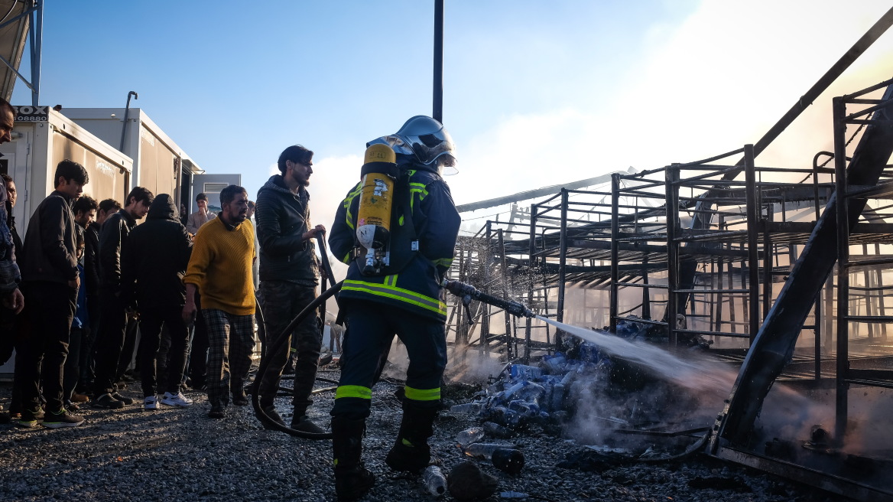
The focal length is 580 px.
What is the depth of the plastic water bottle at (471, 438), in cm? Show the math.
Edge pixels: (457, 441), (483, 430)
Physical size ≈ 22.6 cm
Size in pixels = √((483 − 457)² + (441 − 430)²) = 28 px
Distance = focal length × physical size / size in pixels = 580 × 22.6 / 28 = 468.1 cm
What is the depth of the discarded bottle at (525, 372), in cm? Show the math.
Edge pixels: (510, 371), (541, 372)
Physical size ≈ 36.0 cm
Size in pixels = √((541 − 510)² + (372 − 371)²) = 31 px
Distance = focal length × physical size / size in pixels = 580 × 36.0 / 31 = 673.5 cm
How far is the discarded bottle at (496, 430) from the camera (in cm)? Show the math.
Edge pixels: (482, 425), (512, 436)
Physical size ≈ 25.6 cm
Size in pixels = √((512 − 482)² + (436 − 425)²) = 32 px
Distance = focal length × physical size / size in pixels = 580 × 25.6 / 32 = 464.0 cm
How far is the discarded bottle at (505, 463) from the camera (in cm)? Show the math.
Edge pixels: (490, 459), (524, 459)
Physical size ≈ 20.8 cm
Size in pixels = 524 − 490 = 34 px
Distance = focal length × physical size / size in pixels = 580 × 20.8 / 34 = 354.8 cm
